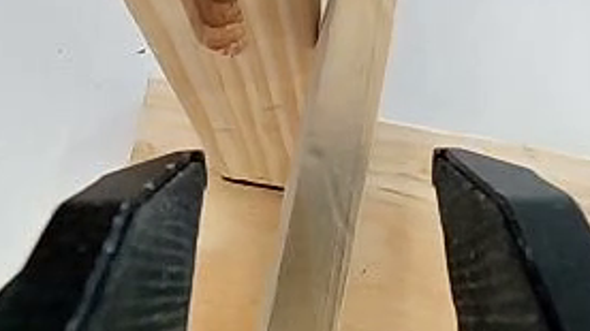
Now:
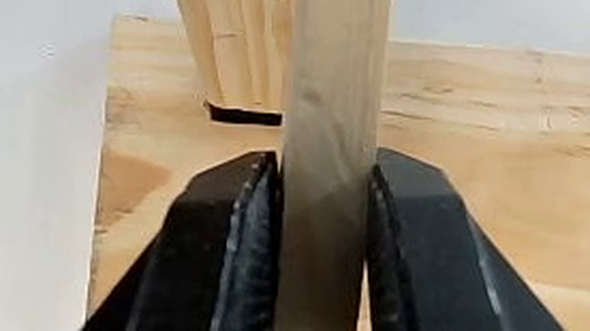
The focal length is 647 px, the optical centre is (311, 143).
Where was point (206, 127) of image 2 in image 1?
hidden
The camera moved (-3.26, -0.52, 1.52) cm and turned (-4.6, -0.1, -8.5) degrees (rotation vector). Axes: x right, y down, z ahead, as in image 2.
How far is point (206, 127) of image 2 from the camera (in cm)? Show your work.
Same point in image 1: hidden, so can't triangulate
Depth ~ 19.4 cm
